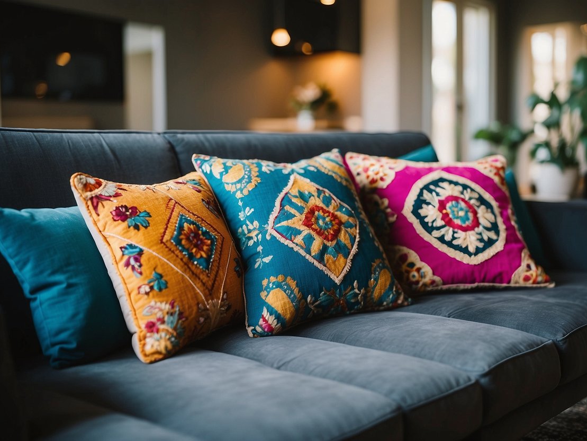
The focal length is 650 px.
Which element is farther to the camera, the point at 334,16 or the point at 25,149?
the point at 334,16

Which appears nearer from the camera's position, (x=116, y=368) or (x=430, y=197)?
(x=116, y=368)

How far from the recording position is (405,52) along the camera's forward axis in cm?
516

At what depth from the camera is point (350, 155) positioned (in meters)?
1.96

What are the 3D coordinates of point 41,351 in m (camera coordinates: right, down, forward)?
(-0.51, 0.27, 1.32)

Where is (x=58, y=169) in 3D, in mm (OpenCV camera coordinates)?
(-527, -113, 1448)

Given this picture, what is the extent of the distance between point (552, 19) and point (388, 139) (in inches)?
228

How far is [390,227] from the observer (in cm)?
179

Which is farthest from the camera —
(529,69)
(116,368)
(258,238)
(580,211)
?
(529,69)

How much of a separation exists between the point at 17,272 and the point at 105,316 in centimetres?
18

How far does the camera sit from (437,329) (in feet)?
4.49

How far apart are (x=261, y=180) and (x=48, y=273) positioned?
20.6 inches

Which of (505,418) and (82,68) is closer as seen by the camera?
(505,418)

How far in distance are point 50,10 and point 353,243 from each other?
11.4 ft

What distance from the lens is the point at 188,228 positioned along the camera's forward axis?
1308 mm

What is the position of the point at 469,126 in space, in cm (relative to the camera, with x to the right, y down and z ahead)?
(191, -102, 705)

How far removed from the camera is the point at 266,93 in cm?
581

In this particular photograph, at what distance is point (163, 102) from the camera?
4.92 m

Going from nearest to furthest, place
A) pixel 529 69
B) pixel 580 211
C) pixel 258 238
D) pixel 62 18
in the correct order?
pixel 258 238, pixel 580 211, pixel 62 18, pixel 529 69

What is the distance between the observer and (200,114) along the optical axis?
17.1ft

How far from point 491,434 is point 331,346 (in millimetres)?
368

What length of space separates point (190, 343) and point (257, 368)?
7.6 inches

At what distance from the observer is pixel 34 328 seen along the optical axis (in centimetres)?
130
